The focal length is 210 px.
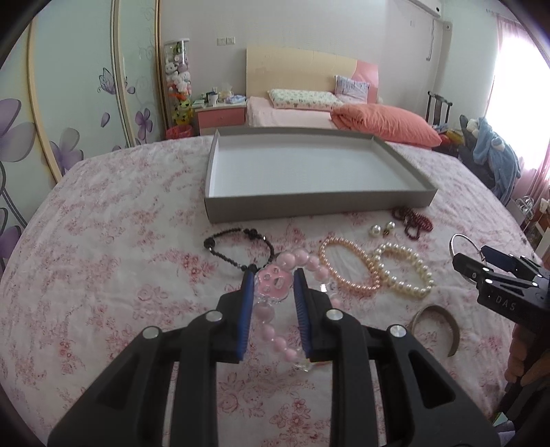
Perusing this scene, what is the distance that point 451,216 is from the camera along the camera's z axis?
26.1 centimetres

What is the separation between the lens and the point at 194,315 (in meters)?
0.15

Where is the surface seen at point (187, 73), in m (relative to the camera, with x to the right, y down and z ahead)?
(-0.818, -1.426, 1.489)

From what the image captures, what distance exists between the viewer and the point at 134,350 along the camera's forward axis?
1.93 inches

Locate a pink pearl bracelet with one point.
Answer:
(347, 266)

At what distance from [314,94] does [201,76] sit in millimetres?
1148

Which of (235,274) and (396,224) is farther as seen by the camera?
(396,224)

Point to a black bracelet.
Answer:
(237,248)

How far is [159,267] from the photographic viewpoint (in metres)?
0.18

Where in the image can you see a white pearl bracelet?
(406, 272)

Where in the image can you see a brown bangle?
(440, 323)

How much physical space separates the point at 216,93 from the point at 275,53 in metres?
0.71

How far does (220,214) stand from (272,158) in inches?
6.28

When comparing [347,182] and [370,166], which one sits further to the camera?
[370,166]

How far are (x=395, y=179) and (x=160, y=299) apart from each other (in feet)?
1.25

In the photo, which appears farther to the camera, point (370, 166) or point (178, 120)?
point (178, 120)

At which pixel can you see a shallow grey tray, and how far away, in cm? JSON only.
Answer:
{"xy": [309, 201], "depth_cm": 22.3}

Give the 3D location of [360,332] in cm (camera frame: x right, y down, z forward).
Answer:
(3.0, 3.7, 6.1)

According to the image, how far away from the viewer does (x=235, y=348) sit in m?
0.06

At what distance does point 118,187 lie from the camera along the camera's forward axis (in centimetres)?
27.1

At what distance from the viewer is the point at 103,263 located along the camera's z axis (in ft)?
0.56

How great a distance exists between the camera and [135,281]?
16.4cm
